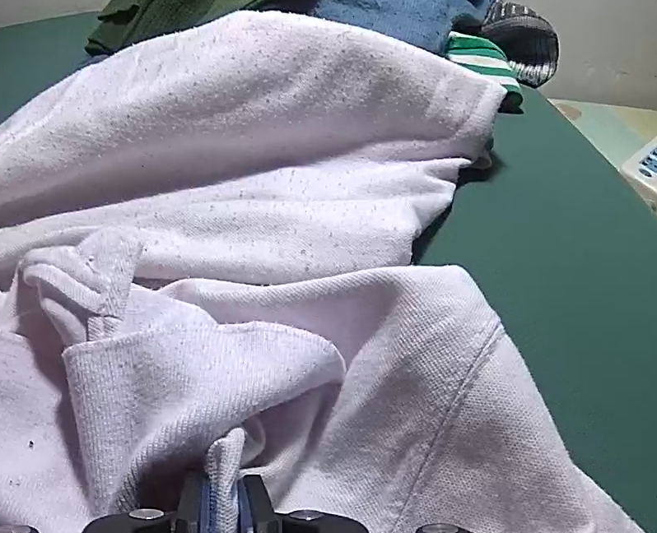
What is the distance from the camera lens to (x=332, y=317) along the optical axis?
7.14 inches

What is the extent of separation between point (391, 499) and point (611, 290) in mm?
189

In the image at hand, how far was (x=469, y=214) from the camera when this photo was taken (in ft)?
1.062

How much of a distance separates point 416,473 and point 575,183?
0.270 meters

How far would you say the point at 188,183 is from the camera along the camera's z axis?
31.0 centimetres

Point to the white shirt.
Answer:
[184, 196]

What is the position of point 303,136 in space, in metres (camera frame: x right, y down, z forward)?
(-0.012, -0.069, 0.321)

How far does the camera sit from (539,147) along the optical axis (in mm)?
396

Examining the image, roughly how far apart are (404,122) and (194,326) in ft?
0.691

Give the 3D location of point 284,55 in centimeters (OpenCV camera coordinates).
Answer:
(-2.1, -11.4, 31.8)

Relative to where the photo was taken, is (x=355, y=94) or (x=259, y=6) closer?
(x=355, y=94)

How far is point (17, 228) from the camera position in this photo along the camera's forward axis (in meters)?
0.276

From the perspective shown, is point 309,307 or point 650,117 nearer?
point 309,307

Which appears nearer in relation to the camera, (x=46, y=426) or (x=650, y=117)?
(x=46, y=426)

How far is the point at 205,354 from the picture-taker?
157 millimetres

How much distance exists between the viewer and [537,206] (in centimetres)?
33.8

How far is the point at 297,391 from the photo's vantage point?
0.156 metres

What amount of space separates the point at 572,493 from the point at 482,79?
0.260m
